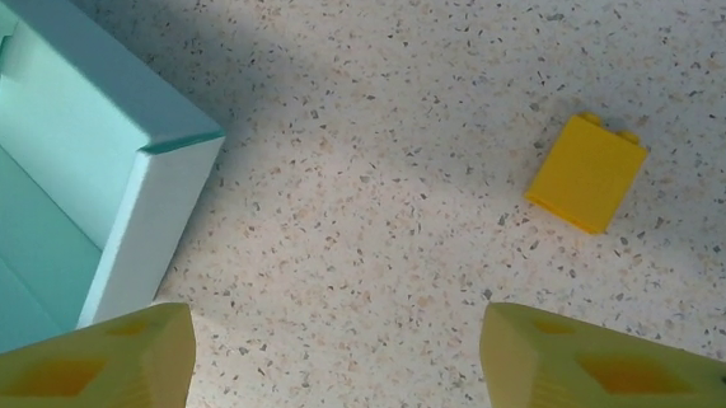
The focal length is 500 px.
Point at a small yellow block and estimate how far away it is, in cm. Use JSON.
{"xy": [584, 181], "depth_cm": 19.6}
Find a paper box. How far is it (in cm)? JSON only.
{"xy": [66, 162], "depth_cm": 23.8}
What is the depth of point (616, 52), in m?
0.219
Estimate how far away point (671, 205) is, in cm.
20.1
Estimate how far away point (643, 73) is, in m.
0.215
